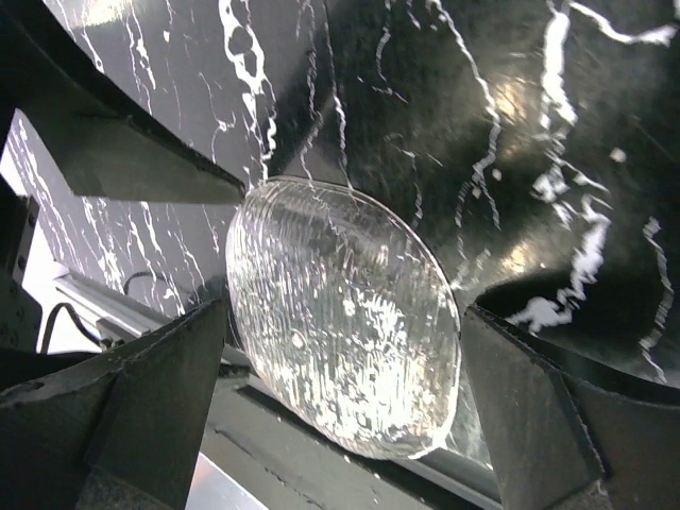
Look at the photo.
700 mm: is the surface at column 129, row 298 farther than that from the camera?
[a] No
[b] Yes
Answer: [a]
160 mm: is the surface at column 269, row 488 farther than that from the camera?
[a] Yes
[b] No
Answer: [a]
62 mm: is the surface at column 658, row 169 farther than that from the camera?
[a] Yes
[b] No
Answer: [a]
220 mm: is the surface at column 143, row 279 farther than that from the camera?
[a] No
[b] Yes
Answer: [b]
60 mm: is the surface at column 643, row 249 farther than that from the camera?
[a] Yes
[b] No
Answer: [a]
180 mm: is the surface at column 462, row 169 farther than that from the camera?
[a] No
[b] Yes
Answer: [a]
